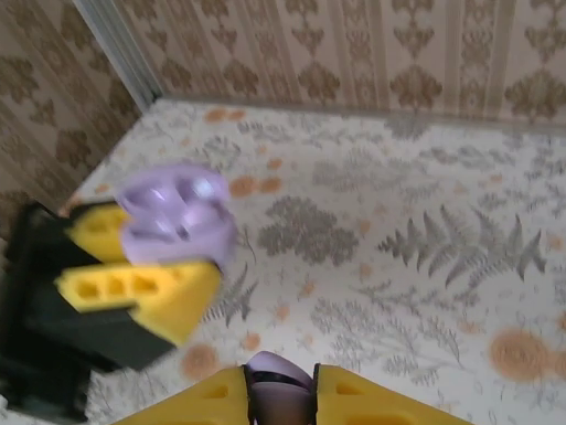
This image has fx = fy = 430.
How far back from the lens is pixel 125,101?
1) 802 mm
2) 1361 mm
Answer: 1
How far back from the lens is pixel 145,205?
1) 24 mm
2) 95 mm
3) 189 mm
4) 48 mm
Answer: 3
How far back from the lens is pixel 531,368?
1) 347 mm
2) 195 mm
3) 110 mm
Answer: 1
How far back from the lens is pixel 513,56?
1) 1697 mm
2) 487 mm
3) 909 mm
Answer: 2
How far back from the lens is pixel 262,125?
1) 649 mm
2) 1410 mm
3) 957 mm
Answer: 1
How far back from the lens is pixel 10,146?
1) 637 mm
2) 1210 mm
3) 336 mm
Answer: 1
